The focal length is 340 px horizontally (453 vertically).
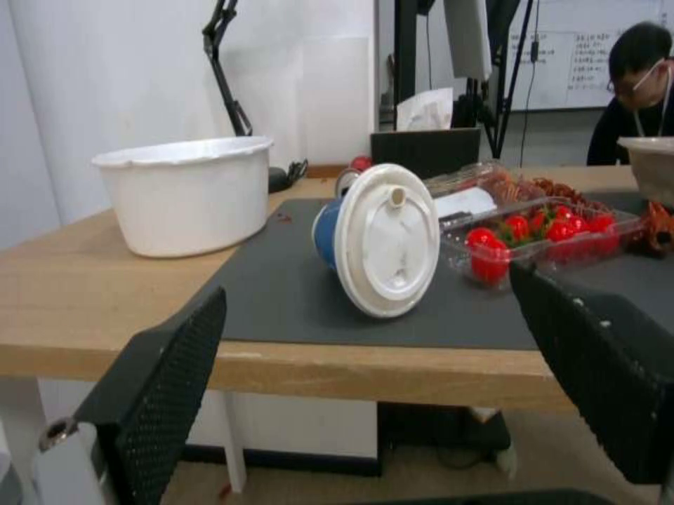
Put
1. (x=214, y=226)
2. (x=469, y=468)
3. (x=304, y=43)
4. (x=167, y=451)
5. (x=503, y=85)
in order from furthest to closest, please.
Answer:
(x=503, y=85) > (x=469, y=468) > (x=304, y=43) > (x=214, y=226) > (x=167, y=451)

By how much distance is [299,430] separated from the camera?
1.125m

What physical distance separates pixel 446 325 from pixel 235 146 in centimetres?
42.2

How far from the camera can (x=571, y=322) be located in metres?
0.086

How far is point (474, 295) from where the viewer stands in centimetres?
29.7

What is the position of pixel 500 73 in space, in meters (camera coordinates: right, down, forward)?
(1.093, -0.906, 2.262)

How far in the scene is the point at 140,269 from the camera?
38.9cm

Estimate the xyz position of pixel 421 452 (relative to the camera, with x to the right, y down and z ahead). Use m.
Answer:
(0.300, 0.511, 1.190)

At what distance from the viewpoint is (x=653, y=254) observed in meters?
0.348

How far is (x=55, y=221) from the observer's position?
3.019ft

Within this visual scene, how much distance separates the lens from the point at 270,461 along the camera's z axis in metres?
1.162

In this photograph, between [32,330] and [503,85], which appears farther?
[503,85]

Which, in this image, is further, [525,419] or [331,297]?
[525,419]

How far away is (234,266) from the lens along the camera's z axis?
0.381 meters

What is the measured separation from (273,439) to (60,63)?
1005mm

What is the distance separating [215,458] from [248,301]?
3.494ft

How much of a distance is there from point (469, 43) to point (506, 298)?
4.101ft
